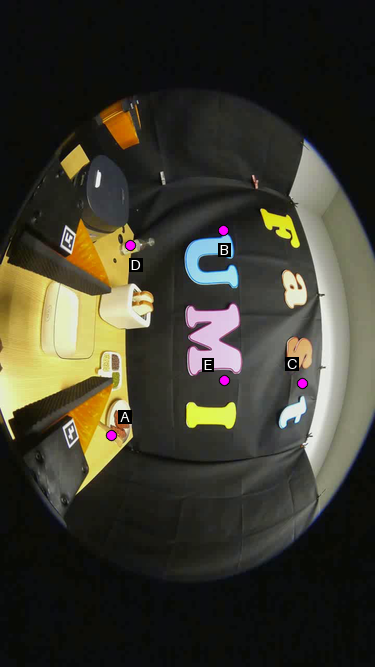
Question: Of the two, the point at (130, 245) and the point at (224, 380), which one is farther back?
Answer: the point at (224, 380)

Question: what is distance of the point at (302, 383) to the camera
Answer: 787 mm

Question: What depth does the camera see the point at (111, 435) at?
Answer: 325 mm

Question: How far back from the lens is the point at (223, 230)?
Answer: 808 mm

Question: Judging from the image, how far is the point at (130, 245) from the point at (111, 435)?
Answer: 750 mm

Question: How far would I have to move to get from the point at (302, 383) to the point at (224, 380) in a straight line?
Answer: 648 mm

